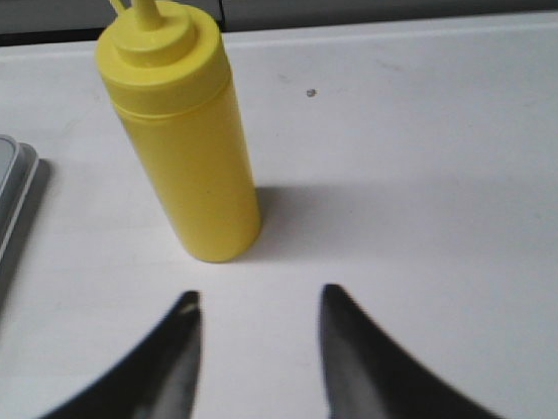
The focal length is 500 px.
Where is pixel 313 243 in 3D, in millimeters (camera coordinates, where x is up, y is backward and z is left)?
(-24, -355, -24)

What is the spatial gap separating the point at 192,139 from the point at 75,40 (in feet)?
1.137

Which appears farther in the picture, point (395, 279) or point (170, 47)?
point (395, 279)

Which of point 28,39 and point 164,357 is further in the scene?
point 28,39

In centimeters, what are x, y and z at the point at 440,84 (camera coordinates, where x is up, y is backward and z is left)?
(10.9, -43.6, -14.0)

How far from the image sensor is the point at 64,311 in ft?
1.102

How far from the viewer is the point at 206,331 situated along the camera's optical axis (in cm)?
32.4

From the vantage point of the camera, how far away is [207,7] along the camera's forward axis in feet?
1.570

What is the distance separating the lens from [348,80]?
0.446 metres

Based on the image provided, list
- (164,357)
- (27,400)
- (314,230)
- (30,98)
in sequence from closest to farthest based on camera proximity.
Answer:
(27,400)
(164,357)
(314,230)
(30,98)

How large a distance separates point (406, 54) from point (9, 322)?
39.1 centimetres

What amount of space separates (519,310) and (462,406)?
0.847ft

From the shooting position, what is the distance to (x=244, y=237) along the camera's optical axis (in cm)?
33.9

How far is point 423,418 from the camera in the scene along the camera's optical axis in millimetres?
100

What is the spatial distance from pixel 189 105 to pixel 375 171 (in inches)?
7.88

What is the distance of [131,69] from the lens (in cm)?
21.8

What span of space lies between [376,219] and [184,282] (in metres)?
0.144

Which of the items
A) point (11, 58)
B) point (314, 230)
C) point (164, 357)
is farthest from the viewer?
point (11, 58)

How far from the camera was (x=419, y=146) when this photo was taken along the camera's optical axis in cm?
39.8

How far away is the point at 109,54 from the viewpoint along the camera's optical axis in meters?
0.224

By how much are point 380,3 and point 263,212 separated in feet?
0.835

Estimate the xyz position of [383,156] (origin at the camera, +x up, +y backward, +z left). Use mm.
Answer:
(42, -395, -83)

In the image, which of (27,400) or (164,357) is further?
(164,357)
